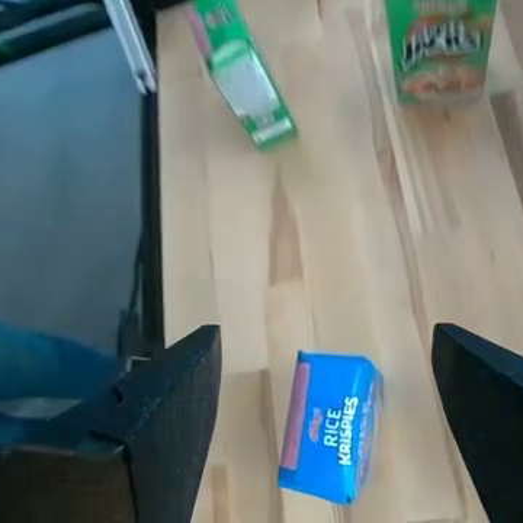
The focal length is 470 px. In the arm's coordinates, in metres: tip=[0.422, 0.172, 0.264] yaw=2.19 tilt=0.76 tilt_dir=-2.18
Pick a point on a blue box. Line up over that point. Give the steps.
Blue box: pixel (330, 427)
Spot straight below the gripper: (412, 405)
Gap right in the image ≈ -0.034 m
Gap up in the image ≈ -0.017 m
Image right, in the arm's axes = (cos(yaw), sin(yaw)) = (cos(2.19), sin(2.19)) = (-0.580, 0.814)
Image up, in the arm's axes = (-sin(yaw), cos(yaw)) = (-0.814, -0.580)
Move = gap right × image right + gap up × image up = -0.034 × (-0.580, 0.814) + (-0.017) × (-0.814, -0.580) = (0.034, -0.018) m
New position = tip + move = (0.422, 0.172) + (0.034, -0.018) = (0.456, 0.154) m
Distance to move = √(0.034² + (-0.018)²) = 0.038 m
Already lined up (within 0.02 m)? 0.038 ≥ 0.02, so no
